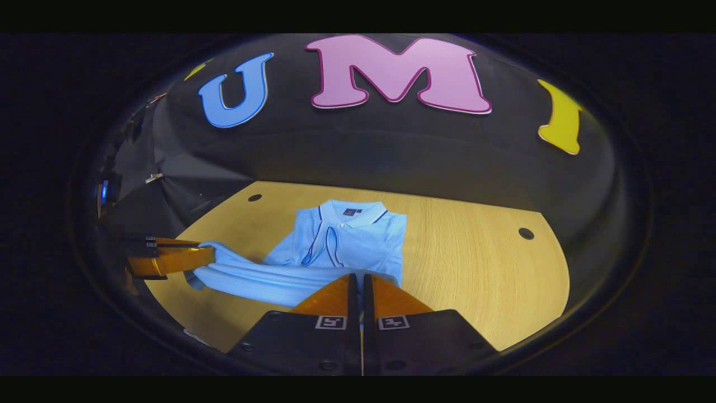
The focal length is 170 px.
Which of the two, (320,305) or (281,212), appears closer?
(320,305)

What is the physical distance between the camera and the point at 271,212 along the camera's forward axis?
481mm

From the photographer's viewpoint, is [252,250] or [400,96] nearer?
[400,96]

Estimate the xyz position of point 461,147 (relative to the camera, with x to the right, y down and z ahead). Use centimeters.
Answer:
(24.6, -18.4, 31.4)

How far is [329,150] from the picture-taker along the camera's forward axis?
433 mm

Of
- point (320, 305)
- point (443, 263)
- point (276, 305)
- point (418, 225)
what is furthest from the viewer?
point (418, 225)

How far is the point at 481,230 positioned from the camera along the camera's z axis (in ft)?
1.219

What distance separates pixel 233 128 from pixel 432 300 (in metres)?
0.769

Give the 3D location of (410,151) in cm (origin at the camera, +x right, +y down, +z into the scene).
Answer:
(12.9, -17.8, 37.6)

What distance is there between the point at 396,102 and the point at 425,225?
13.37 inches

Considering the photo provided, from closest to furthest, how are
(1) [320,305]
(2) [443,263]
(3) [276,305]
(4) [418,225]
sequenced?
(1) [320,305] → (3) [276,305] → (2) [443,263] → (4) [418,225]

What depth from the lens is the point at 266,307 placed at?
0.216 meters

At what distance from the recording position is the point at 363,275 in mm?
146

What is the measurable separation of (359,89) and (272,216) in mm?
452

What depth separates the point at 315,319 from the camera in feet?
0.220

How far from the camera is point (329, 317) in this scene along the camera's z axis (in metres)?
0.070

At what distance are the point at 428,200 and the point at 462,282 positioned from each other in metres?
0.316

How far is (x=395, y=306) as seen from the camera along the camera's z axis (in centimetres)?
8.7

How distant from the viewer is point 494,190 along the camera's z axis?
14.99 inches

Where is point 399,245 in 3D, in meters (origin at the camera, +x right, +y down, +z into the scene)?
(0.090, 0.075, 0.358)

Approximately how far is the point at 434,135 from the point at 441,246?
0.946 ft

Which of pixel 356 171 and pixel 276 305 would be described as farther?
pixel 356 171

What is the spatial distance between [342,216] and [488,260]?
402 millimetres
